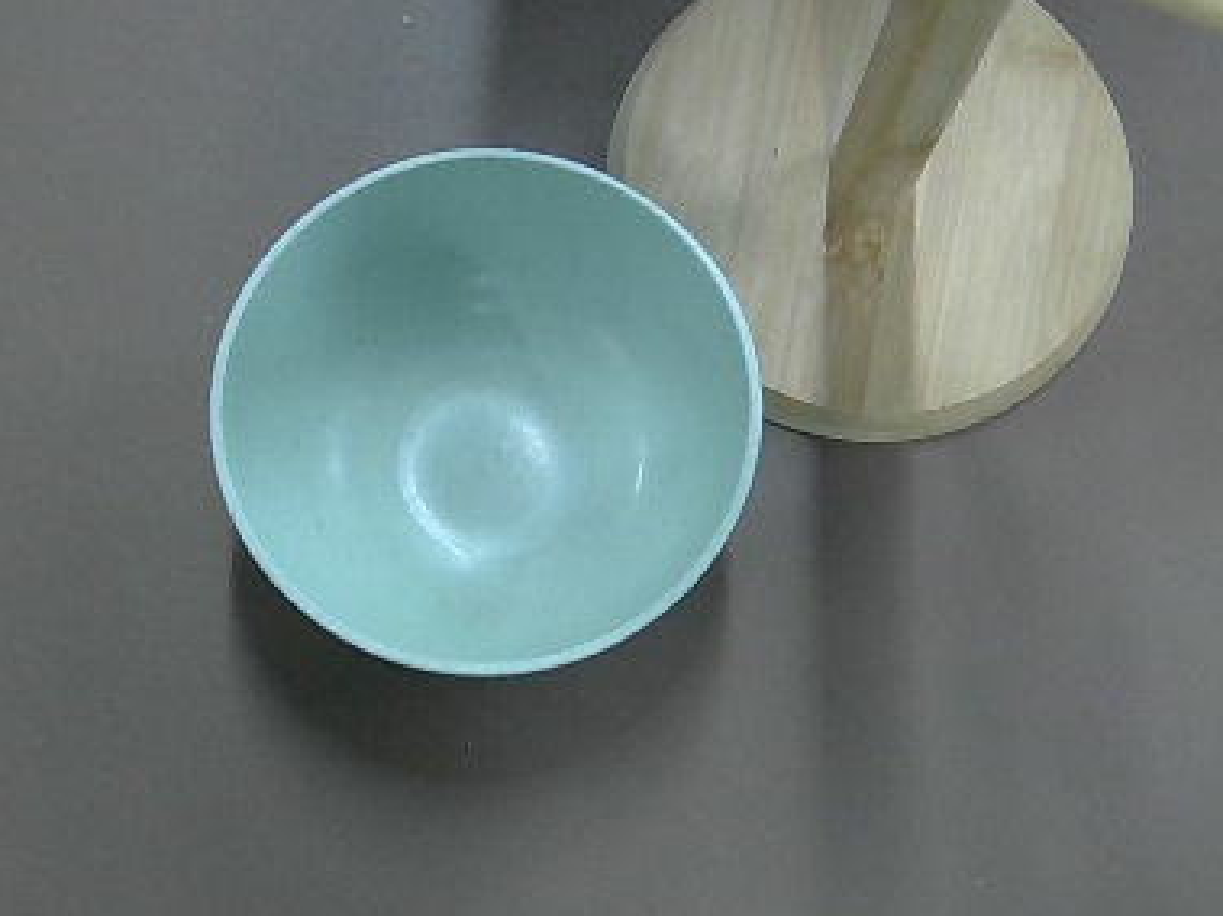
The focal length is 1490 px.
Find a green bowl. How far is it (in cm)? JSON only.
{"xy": [482, 408], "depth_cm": 41.4}
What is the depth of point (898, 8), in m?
0.335
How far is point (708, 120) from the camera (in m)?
0.430
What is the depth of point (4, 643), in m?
0.409
